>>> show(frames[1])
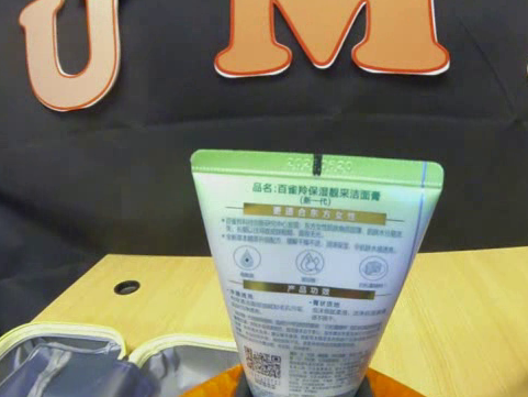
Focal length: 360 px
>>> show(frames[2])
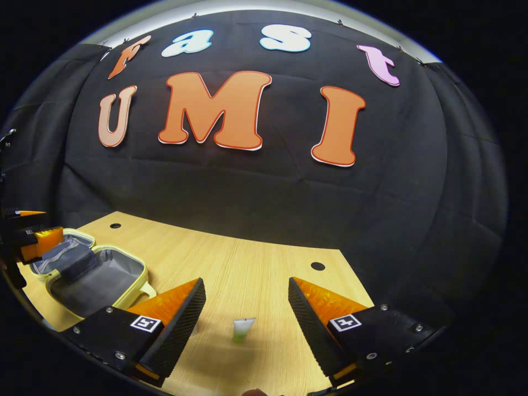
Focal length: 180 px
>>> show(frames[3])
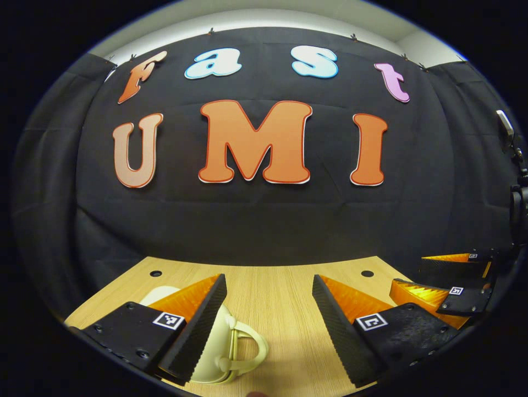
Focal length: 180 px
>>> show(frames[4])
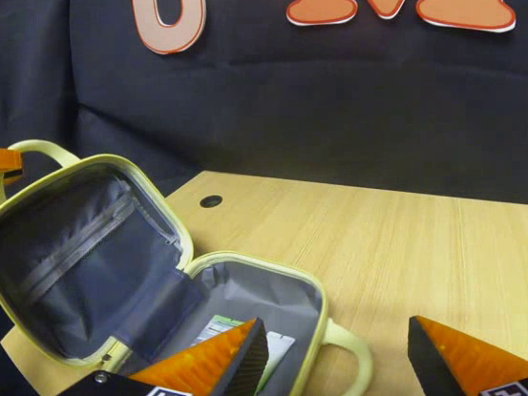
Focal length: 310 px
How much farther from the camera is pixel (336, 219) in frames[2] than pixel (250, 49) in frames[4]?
0.110 meters

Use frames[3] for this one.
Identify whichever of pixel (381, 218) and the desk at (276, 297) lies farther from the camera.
pixel (381, 218)

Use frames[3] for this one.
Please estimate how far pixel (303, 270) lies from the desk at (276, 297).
0.206 meters

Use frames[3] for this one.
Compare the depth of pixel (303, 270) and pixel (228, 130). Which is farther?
pixel (303, 270)

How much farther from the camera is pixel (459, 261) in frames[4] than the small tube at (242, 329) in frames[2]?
0.181 meters

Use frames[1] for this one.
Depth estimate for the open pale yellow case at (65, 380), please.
0.349 meters

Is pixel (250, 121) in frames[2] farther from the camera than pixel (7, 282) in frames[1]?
no

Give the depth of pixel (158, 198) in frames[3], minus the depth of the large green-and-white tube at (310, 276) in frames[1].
0.536 meters

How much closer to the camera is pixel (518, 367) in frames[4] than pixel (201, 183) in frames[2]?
0.521 meters

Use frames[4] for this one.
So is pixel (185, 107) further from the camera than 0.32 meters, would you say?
yes

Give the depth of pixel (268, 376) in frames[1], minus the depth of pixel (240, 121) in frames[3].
-0.416 meters

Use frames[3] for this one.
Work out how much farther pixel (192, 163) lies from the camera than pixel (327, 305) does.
0.466 meters

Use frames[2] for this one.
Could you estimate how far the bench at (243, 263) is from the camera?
0.533 meters

